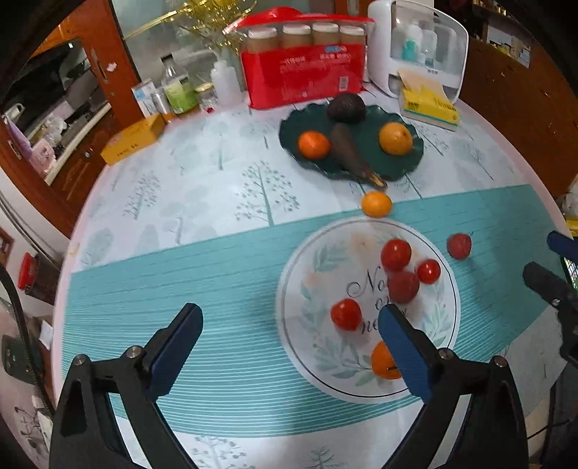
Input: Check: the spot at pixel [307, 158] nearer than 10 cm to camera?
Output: no
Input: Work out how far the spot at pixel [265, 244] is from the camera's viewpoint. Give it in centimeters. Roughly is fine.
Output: 25 cm
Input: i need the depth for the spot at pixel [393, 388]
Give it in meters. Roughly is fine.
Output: 0.16 m
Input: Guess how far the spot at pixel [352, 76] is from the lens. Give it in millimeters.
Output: 390 mm
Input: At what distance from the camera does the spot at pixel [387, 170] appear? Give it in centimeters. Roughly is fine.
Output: 28 cm
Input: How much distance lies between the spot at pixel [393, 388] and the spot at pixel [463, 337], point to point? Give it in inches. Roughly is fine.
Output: 4 in
